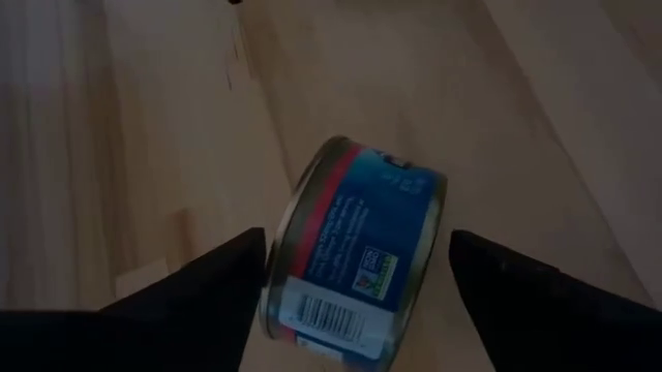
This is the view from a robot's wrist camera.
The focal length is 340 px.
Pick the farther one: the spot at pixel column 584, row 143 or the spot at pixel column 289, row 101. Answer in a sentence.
Of the pair the spot at pixel column 584, row 143 and the spot at pixel column 289, row 101, the one farther out is the spot at pixel column 289, row 101.

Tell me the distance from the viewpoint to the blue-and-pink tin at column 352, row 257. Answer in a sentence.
Along the camera's viewing axis, the blue-and-pink tin at column 352, row 257 is 9.9 cm out.

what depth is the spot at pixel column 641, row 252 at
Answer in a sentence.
The spot at pixel column 641, row 252 has a depth from the camera of 14.7 cm.

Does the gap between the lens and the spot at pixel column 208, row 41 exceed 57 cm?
no

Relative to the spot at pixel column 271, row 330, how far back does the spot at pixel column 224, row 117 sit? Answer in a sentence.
Behind the spot at pixel column 271, row 330, at a greater camera distance, sits the spot at pixel column 224, row 117, by 11.9 cm.

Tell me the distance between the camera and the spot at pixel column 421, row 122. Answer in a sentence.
From the lens, the spot at pixel column 421, row 122 is about 18.6 cm away.

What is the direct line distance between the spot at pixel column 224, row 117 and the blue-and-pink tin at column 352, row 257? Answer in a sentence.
The real-world distance between the spot at pixel column 224, row 117 and the blue-and-pink tin at column 352, row 257 is approximately 16.1 cm.

